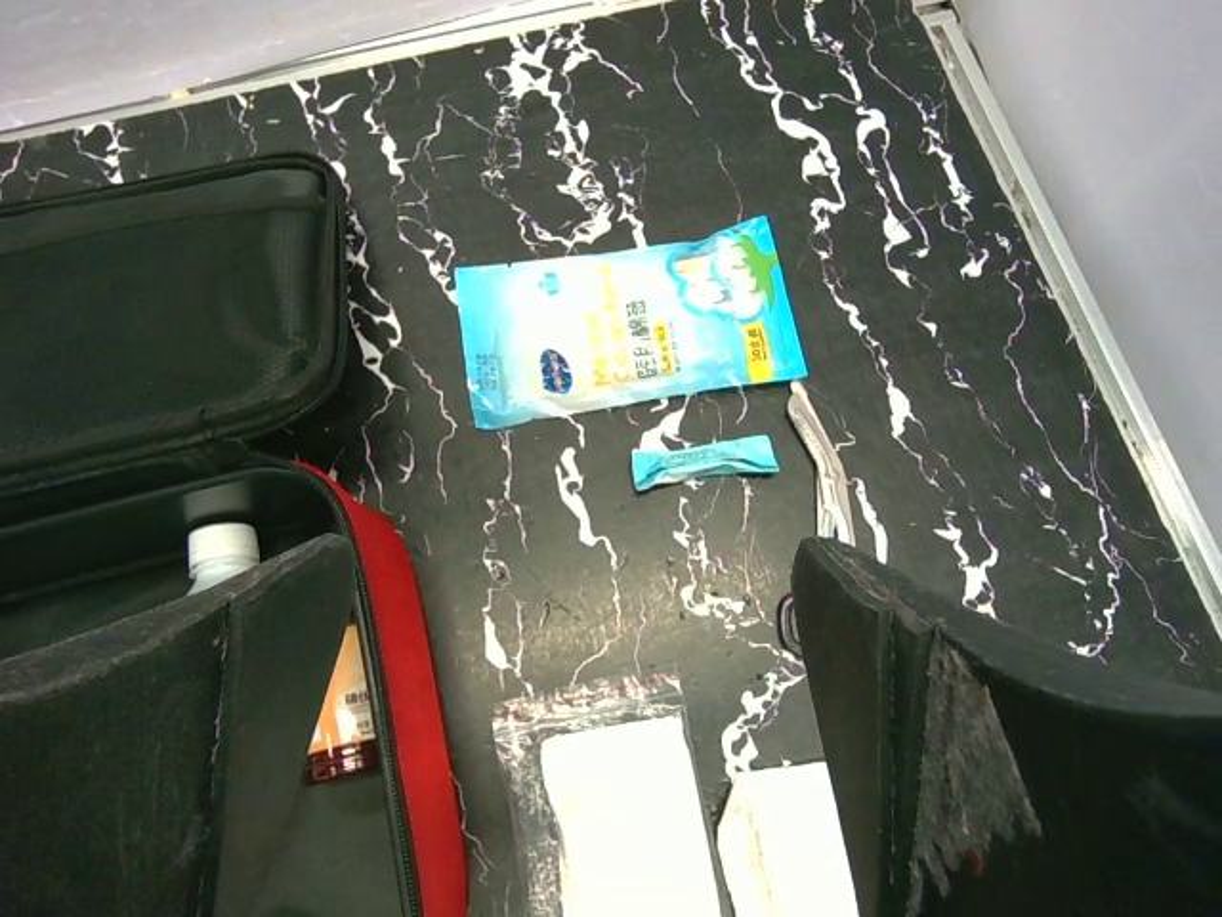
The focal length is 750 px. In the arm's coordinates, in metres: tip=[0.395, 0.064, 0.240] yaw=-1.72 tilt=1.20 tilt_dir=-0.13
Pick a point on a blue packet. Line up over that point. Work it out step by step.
Blue packet: at (587, 333)
Going straight down, the gripper lands at: (605, 645)
Gap right in the picture ≈ -0.008 m
Gap up in the picture ≈ 0.159 m
Picture right, in the arm's axes = (cos(yaw), sin(yaw)) = (cos(-1.72), sin(-1.72)) = (-0.149, -0.989)
Picture up, in the arm's axes = (-sin(yaw), cos(yaw)) = (0.989, -0.149)
Move = gap right × picture right + gap up × picture up = -0.008 × (-0.149, -0.989) + 0.159 × (0.989, -0.149) = (0.158, -0.016) m
Target = tip + move = (0.395, 0.064) + (0.158, -0.016) = (0.553, 0.048) m
Distance to move = √(0.158² + (-0.016)²) = 0.159 m
Lined up to begin with (within 0.02 m)? 0.159 ≥ 0.02, so no
